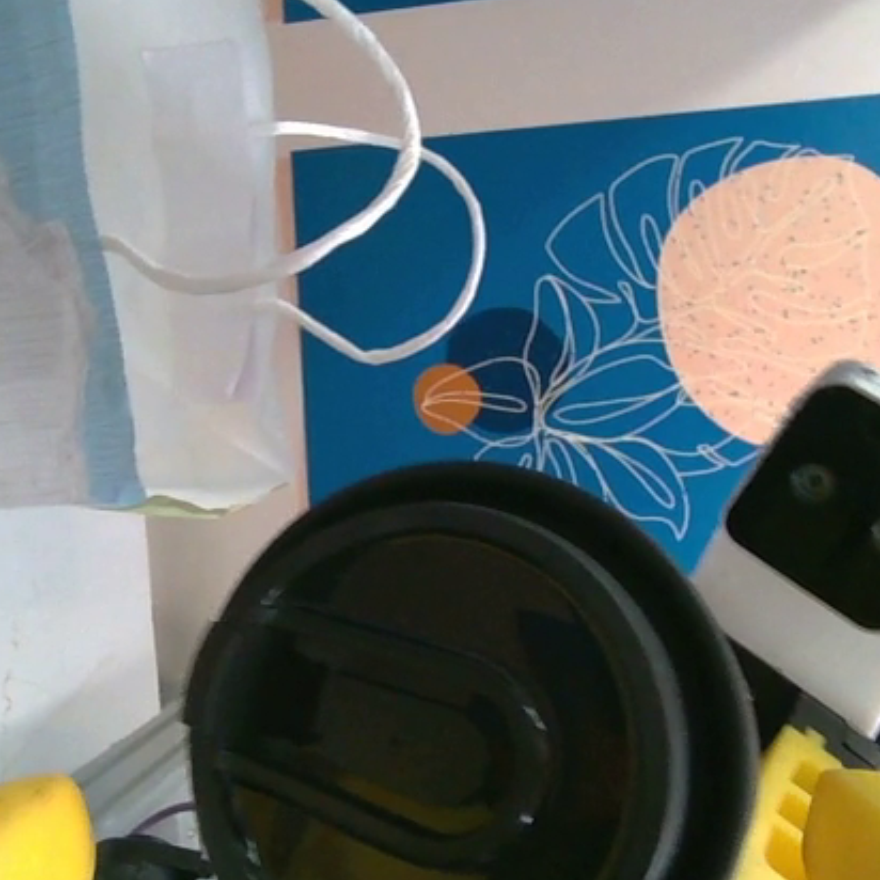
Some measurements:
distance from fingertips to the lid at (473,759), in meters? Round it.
Approximately 0.02 metres.

